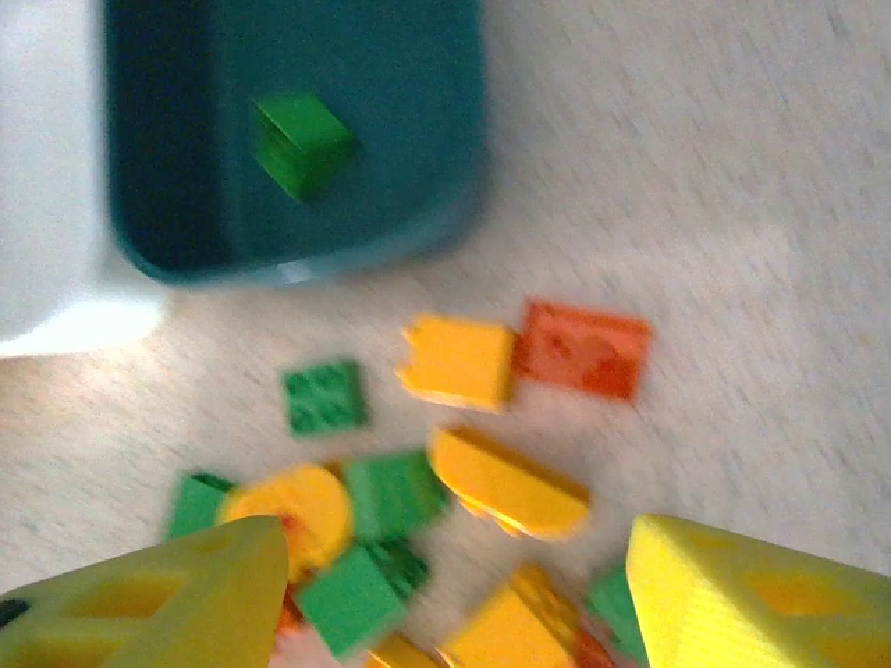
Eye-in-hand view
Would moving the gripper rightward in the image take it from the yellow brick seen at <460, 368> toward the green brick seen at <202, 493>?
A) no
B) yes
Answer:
A) no
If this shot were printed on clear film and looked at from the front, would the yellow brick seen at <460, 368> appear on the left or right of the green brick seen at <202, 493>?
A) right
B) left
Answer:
A) right
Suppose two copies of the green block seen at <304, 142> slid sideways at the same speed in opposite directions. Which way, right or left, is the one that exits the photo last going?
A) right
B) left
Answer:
A) right
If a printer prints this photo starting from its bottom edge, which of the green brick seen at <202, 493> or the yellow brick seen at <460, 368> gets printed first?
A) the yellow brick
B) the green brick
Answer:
B) the green brick
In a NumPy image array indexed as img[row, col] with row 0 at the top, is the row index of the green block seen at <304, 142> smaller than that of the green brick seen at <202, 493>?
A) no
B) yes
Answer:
B) yes
